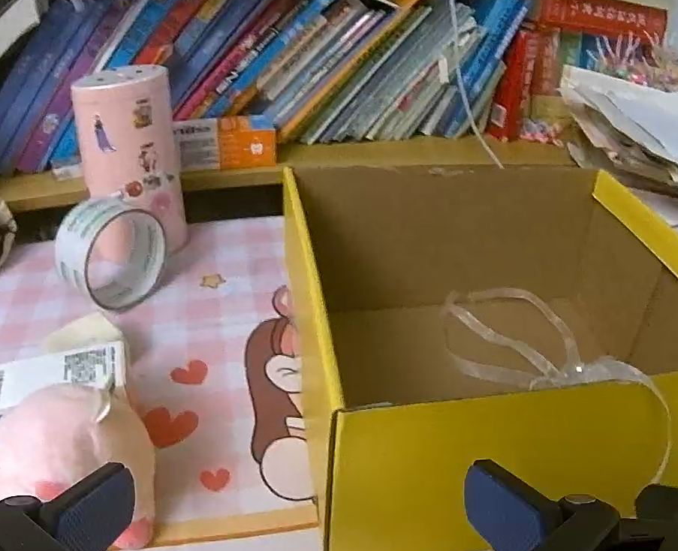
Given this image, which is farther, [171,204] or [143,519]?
[171,204]

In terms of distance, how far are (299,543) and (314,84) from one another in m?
0.469

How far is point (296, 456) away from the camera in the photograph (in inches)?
12.07

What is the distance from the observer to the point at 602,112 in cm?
47.5

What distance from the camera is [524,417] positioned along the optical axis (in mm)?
195

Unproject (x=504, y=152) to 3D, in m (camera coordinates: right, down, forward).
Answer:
(0.195, -0.147, 0.635)

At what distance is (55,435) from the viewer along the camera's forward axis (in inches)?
8.21

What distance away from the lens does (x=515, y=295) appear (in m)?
0.433

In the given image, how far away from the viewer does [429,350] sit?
384 mm

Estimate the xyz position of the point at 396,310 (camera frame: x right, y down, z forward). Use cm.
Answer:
(4.3, 2.6, 42.2)

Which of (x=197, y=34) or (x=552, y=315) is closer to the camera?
(x=552, y=315)

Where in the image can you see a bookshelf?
(179, 175)

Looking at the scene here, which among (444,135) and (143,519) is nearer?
(143,519)

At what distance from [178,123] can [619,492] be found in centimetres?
51.4

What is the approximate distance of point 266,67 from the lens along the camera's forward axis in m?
0.563

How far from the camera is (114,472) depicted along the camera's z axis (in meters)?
0.121

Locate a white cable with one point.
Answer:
[450,2]

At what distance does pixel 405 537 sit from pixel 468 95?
52.7 cm

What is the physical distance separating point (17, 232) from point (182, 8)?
0.290m
